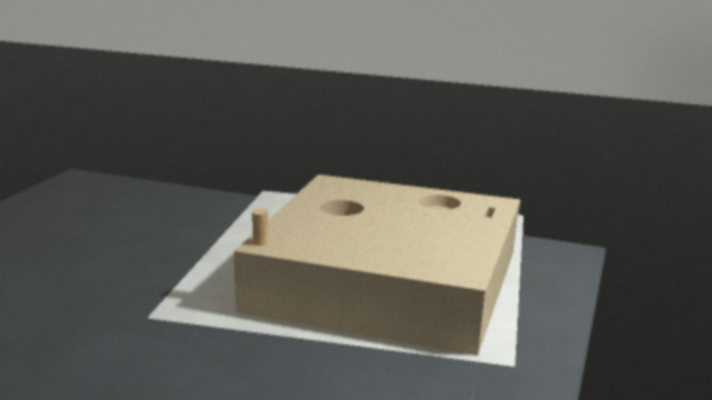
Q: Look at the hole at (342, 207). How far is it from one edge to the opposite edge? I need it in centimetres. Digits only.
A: 4
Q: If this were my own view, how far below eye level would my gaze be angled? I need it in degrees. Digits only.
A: 20
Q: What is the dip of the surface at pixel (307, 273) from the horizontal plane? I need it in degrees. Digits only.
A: 90
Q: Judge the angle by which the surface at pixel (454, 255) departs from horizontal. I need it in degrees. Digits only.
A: 0
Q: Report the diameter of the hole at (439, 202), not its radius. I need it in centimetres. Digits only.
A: 4
